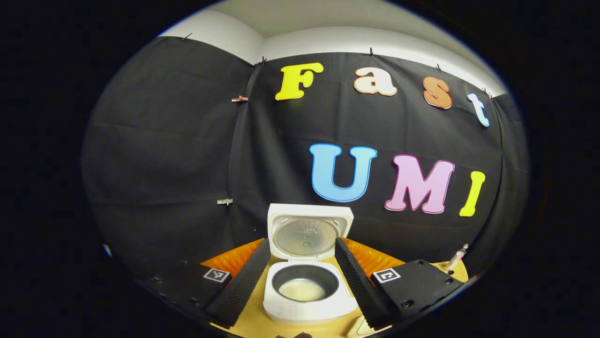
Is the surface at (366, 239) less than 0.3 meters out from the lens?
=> no
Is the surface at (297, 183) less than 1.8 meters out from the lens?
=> yes
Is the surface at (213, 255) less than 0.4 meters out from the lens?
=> no
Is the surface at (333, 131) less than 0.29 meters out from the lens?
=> no
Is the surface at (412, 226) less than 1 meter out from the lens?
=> yes
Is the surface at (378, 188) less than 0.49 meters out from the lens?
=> no
